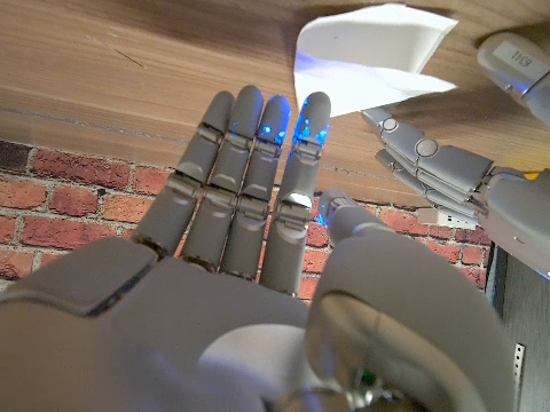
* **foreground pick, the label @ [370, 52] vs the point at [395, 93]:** The label @ [370, 52].
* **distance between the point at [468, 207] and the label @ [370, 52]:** 14 cm.
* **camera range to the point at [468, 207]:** 21 cm.
